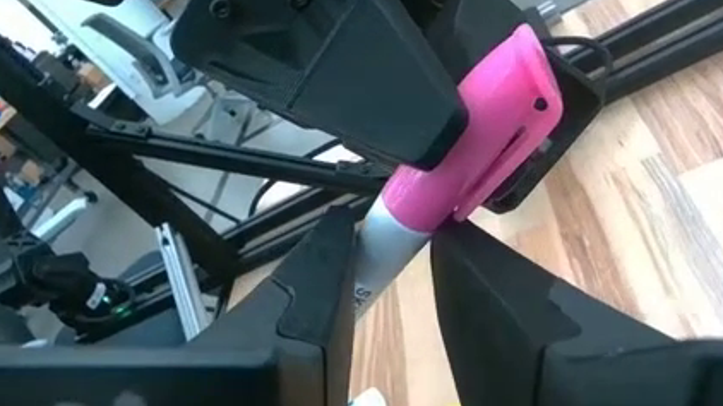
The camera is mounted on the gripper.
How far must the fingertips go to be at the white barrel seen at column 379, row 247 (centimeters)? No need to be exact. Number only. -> 1
